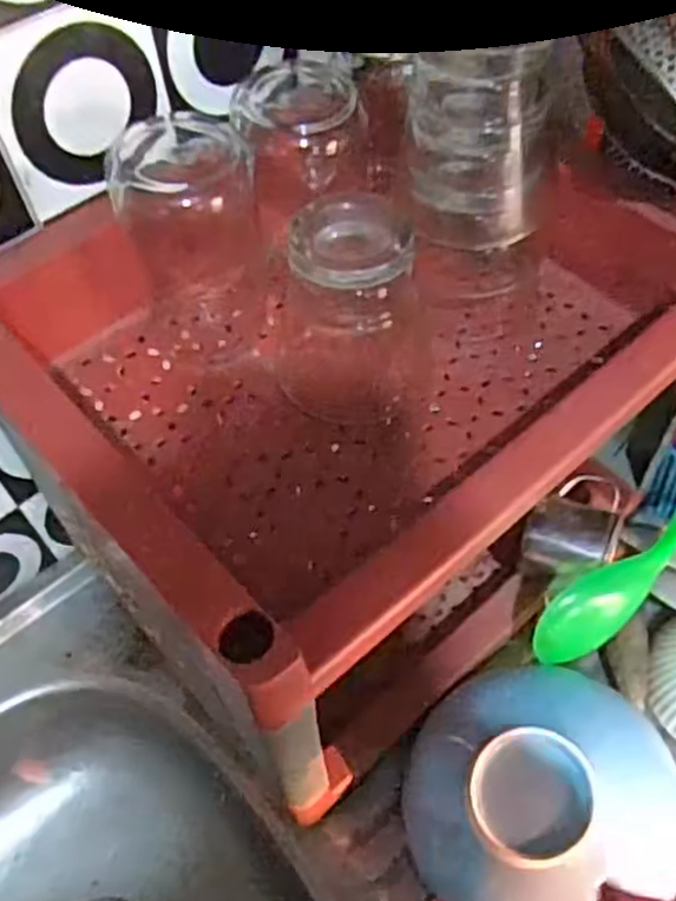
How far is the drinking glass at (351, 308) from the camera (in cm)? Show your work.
Opposite edges: (351, 191), (351, 426)
Actual size: about 12.9 cm
Size in pixels = 426 - 191 = 235 px
Focal length: about 800 px
Depth = focal length * actual size / size in pixels = 800 * 12.9 / 235 = 43.9 cm
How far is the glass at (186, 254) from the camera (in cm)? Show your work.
Opposite edges: (171, 113), (206, 365)
Actual size: about 14.8 cm
Size in pixels = sqrt((206 - 171)^2 + (365 - 113)^2) = 254 px
Depth = focal length * actual size / size in pixels = 800 * 14.8 / 254 = 46.6 cm
